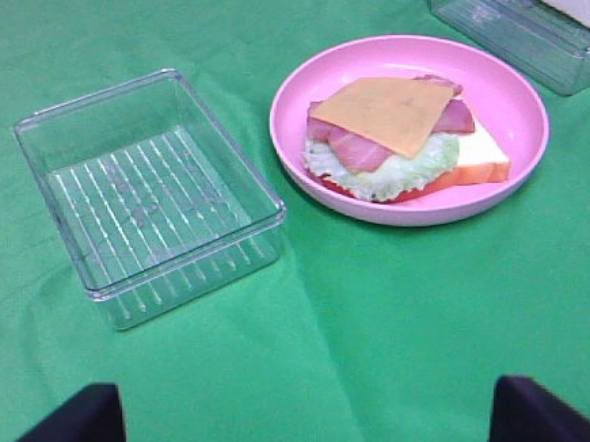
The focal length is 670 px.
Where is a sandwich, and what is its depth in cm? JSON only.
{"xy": [389, 138], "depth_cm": 47.6}
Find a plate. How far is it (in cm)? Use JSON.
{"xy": [503, 101], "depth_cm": 54.1}
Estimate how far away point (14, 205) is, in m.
0.51
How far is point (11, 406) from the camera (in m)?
0.40
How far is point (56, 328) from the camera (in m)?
0.43
